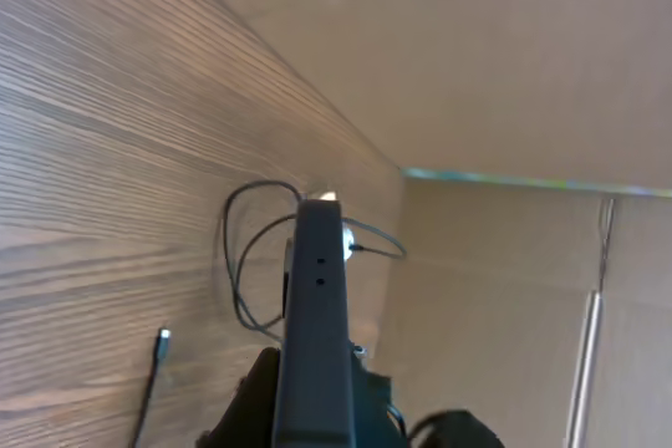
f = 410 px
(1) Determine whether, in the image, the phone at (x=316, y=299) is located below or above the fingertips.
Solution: The phone at (x=316, y=299) appears above the fingertips in the image.
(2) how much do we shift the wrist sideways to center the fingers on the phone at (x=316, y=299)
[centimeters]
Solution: It comes to 0.7 cm right.
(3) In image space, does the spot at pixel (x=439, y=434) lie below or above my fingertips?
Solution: The spot at pixel (x=439, y=434) appears below the fingertips in the photo.
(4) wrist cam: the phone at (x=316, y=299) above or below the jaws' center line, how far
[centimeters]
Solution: Nudge it 2.0 cm up.
